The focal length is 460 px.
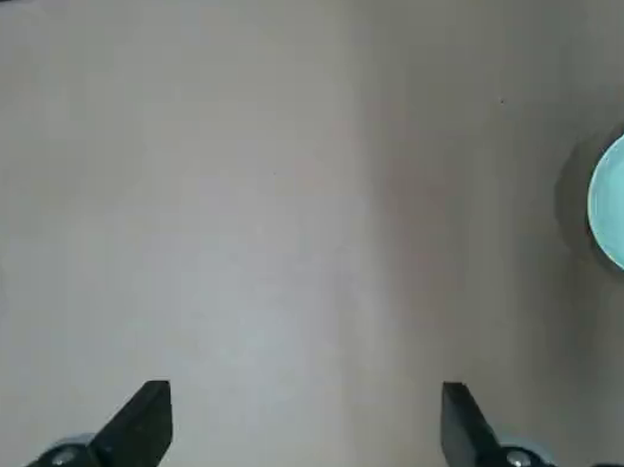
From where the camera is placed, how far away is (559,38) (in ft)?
1.812

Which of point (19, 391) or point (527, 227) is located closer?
point (527, 227)

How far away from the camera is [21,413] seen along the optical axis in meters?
0.630

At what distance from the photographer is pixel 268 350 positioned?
606 millimetres

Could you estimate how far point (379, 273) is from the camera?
0.590m

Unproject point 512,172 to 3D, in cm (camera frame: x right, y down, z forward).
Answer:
(25.4, -7.8, 57.0)

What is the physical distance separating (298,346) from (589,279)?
38.9 cm

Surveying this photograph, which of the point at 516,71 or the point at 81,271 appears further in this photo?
the point at 81,271

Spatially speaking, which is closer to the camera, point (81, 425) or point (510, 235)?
point (510, 235)

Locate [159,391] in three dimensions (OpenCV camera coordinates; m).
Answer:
(-0.044, 0.046, 0.133)

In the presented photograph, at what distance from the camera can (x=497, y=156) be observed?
56.9 centimetres

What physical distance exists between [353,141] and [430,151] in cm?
9.8

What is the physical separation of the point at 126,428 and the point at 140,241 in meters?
0.518

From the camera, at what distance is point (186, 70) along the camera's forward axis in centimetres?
57.7

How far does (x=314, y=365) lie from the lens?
0.605 metres

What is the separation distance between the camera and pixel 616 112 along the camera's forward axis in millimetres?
557

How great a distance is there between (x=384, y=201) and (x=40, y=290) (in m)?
0.461

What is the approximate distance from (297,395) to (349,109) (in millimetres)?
379

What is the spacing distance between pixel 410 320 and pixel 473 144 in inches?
9.42

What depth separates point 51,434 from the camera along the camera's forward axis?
631 mm

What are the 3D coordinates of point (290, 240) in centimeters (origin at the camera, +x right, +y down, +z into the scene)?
(-2.6, 0.9, 59.1)
